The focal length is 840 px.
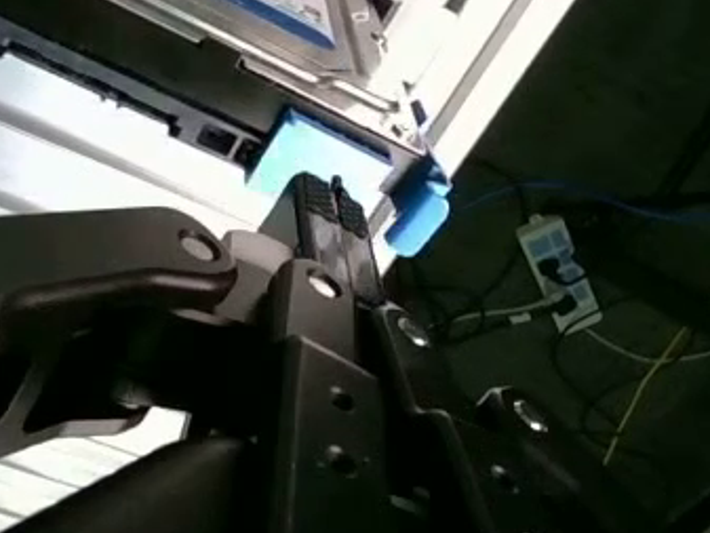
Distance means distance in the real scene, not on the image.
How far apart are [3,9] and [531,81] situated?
3.734 feet

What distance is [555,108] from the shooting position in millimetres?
1258

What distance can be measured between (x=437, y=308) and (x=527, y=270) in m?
0.161

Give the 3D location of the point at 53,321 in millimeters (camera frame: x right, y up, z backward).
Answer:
(-34, -6, -91)

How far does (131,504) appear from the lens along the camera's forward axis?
2.94 inches

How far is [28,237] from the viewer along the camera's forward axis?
94mm

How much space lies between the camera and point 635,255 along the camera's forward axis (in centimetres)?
140.4

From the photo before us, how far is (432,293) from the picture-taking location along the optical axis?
143.0 centimetres

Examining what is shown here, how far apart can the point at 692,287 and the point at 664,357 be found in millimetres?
146

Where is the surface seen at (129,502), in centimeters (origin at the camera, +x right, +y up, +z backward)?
(-2.1, -2.2, -7.5)

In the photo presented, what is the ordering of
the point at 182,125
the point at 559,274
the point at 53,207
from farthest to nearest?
the point at 559,274, the point at 53,207, the point at 182,125

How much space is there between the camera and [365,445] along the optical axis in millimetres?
90

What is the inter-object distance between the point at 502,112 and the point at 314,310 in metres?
1.180

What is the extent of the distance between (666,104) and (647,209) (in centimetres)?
15.4

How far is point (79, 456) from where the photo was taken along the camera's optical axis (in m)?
0.439

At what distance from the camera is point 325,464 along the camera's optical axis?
0.083 m

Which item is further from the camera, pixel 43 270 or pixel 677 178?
pixel 677 178

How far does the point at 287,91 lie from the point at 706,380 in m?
1.562

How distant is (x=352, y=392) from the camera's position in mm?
98

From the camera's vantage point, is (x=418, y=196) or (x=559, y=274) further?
(x=559, y=274)

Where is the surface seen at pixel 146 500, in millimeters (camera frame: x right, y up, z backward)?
(-20, -22, -76)

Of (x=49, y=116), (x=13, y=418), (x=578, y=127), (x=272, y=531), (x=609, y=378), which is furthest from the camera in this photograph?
(x=609, y=378)

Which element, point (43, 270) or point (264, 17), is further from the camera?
point (264, 17)
